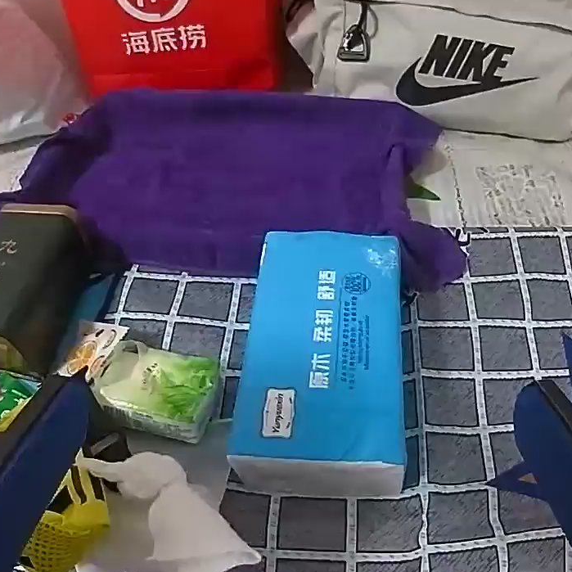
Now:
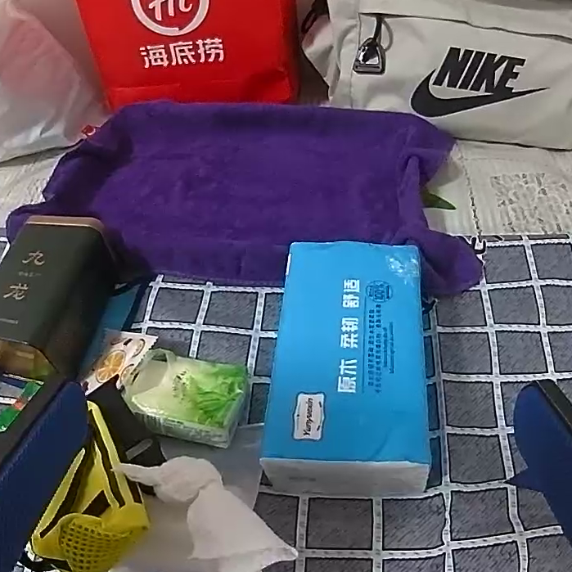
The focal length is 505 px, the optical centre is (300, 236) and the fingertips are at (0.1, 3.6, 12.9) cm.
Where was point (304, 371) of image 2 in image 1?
[274, 365]
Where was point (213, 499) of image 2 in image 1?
[176, 497]
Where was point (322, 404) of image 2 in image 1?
[293, 400]
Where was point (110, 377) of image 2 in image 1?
[79, 369]
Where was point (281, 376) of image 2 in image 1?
[250, 370]
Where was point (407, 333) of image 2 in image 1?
[384, 327]
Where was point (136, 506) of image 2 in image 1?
[98, 503]
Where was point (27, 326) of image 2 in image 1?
out of view
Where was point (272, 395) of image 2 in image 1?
[241, 390]
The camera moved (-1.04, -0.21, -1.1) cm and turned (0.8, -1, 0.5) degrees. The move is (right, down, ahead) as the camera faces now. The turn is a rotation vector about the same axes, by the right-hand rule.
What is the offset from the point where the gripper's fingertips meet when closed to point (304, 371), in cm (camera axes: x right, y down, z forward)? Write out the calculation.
Same point in image 1: (274, 365)
Lens distortion: small
With the camera's turn undone = (274, 365) rotated by (-0.8, 1, -0.5) degrees = (284, 373)
Parallax in x = 284 - 304 = -20 px
Pixels from centre = 284 - 300 = -16 px
Depth = (focal length * move right - pixels from centre * move ahead) / parallax = (505 * (-1.04) - (-16) * (-1.1)) / (-20) = (-525.2 - 17.6) / (-20) = -542.8 / (-20) = 27.1 cm
Right of the camera ≈ 0.2 cm
Down from the camera ≈ 7.4 cm
Offset = (right, down, depth) - fingertips = (0.2, 7.4, 27.1) - (0.1, 3.6, 12.9) = (0.1, 3.8, 14.2) cm
If I closed now, would that point be between the fingertips? no
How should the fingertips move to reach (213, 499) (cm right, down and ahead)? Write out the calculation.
Same point in image 1: (176, 497)
Lens distortion: too large to triangulate
Depth ≈ 20.3 cm
Right of the camera ≈ -3.9 cm
Down from the camera ≈ 11.8 cm
Offset = (right, down, depth) - fingertips = (-3.9, 11.8, 20.3) - (0.1, 3.6, 12.9) = (-4.0, 8.2, 7.4) cm
If I closed now, would that point be between the fingertips? no
